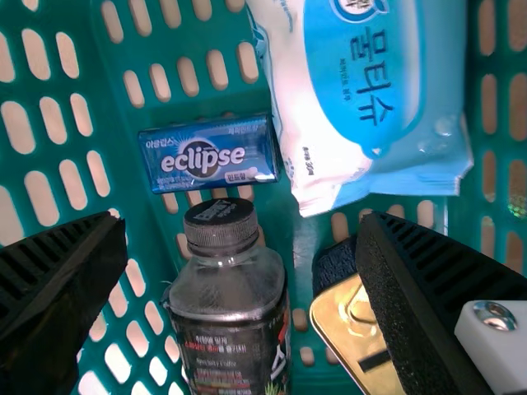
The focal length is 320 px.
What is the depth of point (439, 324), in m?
0.067
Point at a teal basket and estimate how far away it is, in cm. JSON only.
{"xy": [95, 72], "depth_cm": 18.1}
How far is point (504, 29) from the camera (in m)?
0.126
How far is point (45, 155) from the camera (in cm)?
14.8
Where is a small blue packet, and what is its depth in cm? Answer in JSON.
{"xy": [222, 152], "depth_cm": 17.6}
